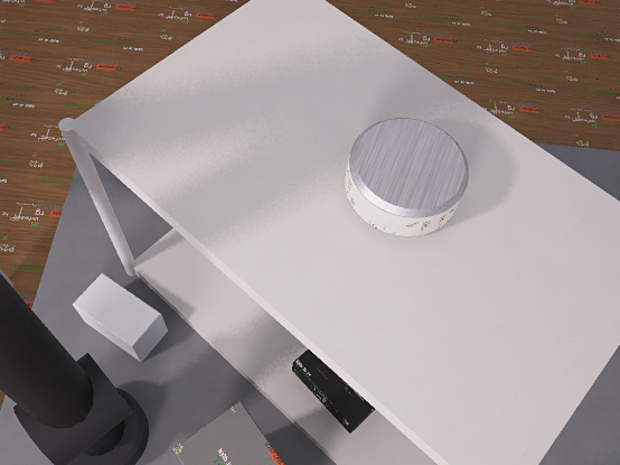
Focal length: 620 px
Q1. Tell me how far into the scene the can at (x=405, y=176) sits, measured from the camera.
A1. 42 centimeters.

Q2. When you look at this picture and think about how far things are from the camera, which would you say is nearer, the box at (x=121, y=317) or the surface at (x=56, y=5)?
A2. The box at (x=121, y=317).

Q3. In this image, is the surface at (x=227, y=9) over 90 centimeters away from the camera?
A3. Yes.

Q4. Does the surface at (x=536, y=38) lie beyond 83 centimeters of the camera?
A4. Yes.

